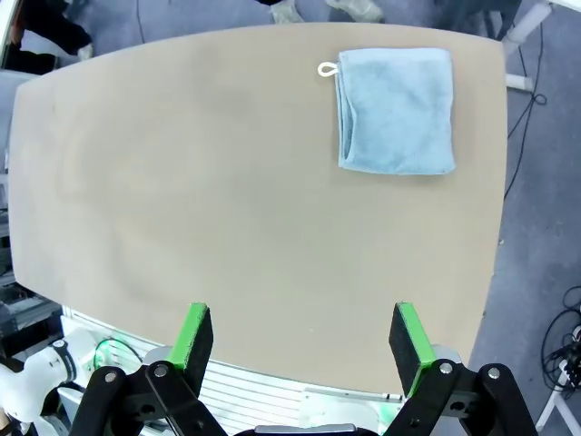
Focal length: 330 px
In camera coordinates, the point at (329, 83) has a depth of four hundred sixty-five millimetres.
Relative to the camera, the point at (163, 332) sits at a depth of five hundred ninety-nine millimetres.
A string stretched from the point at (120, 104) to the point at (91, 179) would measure one hundred seventy-one millimetres.
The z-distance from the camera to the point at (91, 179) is six hundred three millimetres.
